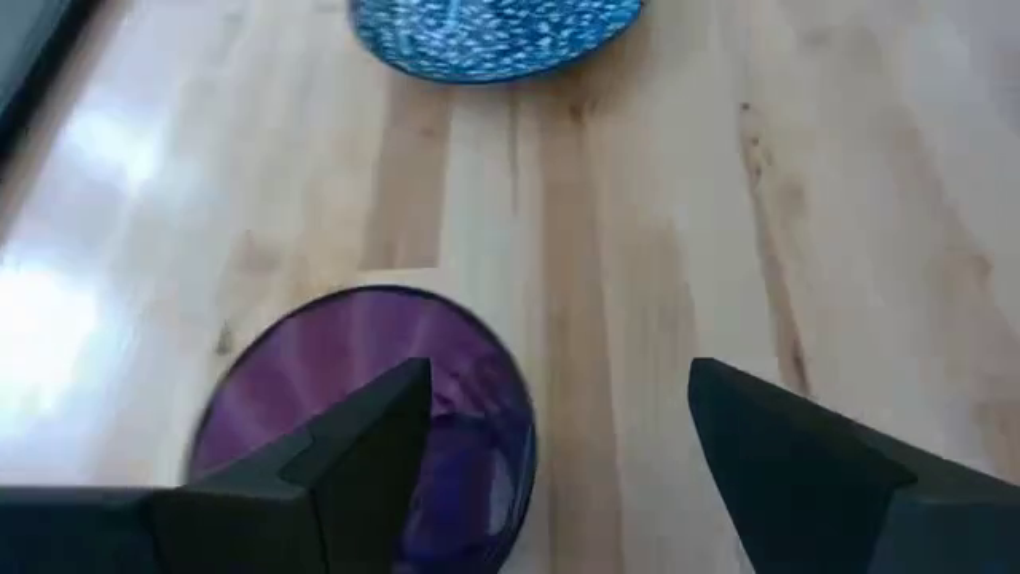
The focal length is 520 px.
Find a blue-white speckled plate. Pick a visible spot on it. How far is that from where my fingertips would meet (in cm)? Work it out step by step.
Where the fingertips would meet: at (561, 381), depth ≈ 11.0 cm
Blue-white speckled plate: at (451, 40), depth ≈ 35.4 cm
Ahead = object depth - fingertip depth = 35.4 - 11.0 = 24.4 cm
Right of the fingertips ≈ -5.3 cm
Down from the fingertips ≈ -19.2 cm
Distance = √(ahead² + right² + down²) = √(24.4² + (-5.3)² + (-19.2)²) = 31.5 cm
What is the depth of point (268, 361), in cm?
14.2
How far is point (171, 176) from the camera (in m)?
0.336
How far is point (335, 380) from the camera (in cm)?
14.8
